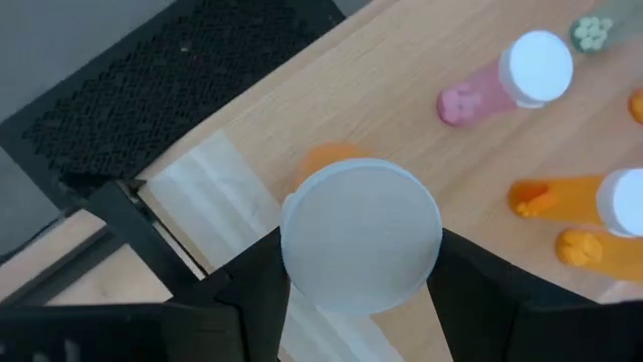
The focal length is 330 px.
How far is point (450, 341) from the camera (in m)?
0.086
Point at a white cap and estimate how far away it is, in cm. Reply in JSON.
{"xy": [537, 63], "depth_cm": 11.6}
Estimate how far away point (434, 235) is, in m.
0.091
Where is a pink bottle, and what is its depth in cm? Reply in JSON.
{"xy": [523, 80], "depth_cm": 11.6}
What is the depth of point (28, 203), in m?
0.966
